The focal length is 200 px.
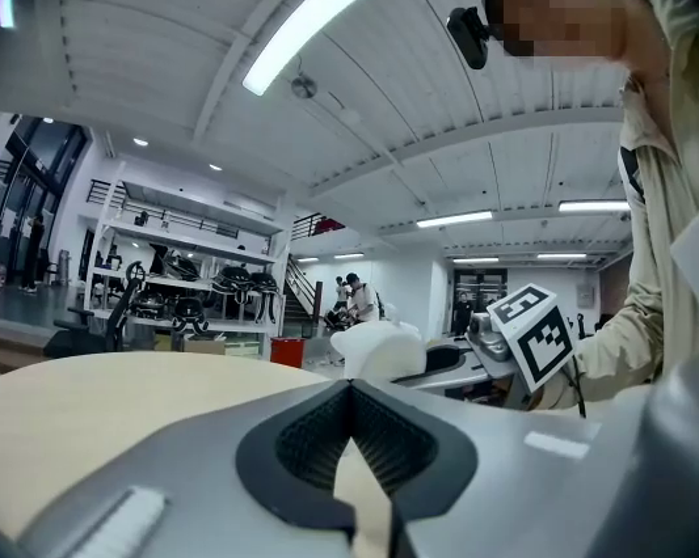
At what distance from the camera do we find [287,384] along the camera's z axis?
57.1cm

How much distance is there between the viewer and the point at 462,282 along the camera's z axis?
16.183ft

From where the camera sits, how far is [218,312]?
3.483 m

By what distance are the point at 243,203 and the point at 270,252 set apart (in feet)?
20.825

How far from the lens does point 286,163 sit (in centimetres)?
258.7

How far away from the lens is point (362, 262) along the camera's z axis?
5.415 metres

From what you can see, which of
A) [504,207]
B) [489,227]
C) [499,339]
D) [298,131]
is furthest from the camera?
[489,227]

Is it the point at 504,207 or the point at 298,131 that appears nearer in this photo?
the point at 298,131

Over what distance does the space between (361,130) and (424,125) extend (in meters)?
0.673

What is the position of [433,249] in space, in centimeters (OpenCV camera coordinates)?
(202.5, -72.6, 453.8)

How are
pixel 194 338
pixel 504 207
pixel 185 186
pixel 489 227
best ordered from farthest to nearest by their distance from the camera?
pixel 185 186, pixel 489 227, pixel 504 207, pixel 194 338

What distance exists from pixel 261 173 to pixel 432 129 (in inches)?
91.48

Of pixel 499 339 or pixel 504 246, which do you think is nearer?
pixel 499 339

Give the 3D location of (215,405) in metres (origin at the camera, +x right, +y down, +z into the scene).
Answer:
(-0.344, 0.320, 0.395)

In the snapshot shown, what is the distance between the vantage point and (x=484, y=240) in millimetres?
4259

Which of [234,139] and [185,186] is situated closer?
[234,139]

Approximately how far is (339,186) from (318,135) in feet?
2.747

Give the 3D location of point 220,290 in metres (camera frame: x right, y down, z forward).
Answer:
(-1.246, 0.101, 1.727)

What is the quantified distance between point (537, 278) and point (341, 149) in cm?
566.7

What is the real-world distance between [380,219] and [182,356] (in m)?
4.098

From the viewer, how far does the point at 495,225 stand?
3.448 m

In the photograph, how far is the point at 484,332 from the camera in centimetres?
17.2

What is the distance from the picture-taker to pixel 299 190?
3014 millimetres
